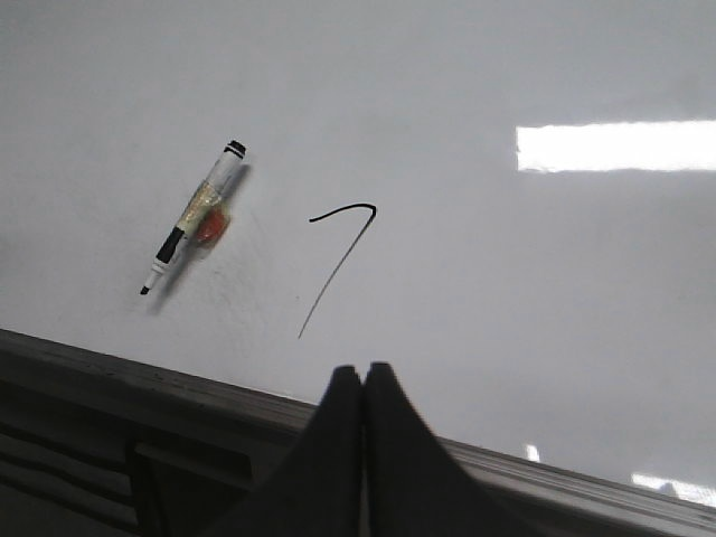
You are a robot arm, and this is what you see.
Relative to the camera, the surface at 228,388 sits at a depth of 0.387 metres.
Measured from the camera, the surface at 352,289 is 0.377 metres away.
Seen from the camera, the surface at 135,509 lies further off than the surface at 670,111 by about 0.227 metres.
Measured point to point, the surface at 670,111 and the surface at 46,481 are 0.696 metres apart.
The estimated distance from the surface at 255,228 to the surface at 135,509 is 0.339 metres.
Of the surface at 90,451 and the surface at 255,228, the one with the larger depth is the surface at 90,451.
